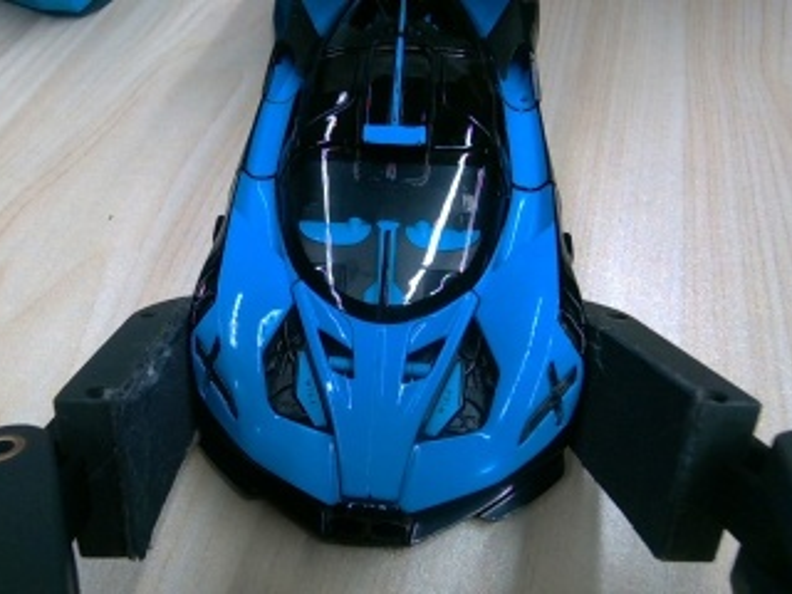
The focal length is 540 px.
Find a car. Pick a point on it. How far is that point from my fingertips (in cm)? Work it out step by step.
Where the fingertips would meet: at (372, 333), depth ≈ 11.4 cm
Car: at (387, 347), depth ≈ 7.9 cm
Forward = object depth − fingertip depth = 7.9 − 11.4 = -3.5 cm
Right of the fingertips ≈ -0.1 cm
Down from the fingertips ≈ 0.0 cm
Distance = √(forward² + right² + down²) = √((-3.5)² + (-0.1)² + 0.0²) = 3.5 cm
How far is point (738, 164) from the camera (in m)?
0.134
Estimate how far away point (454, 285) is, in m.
0.082
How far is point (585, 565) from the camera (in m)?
0.091
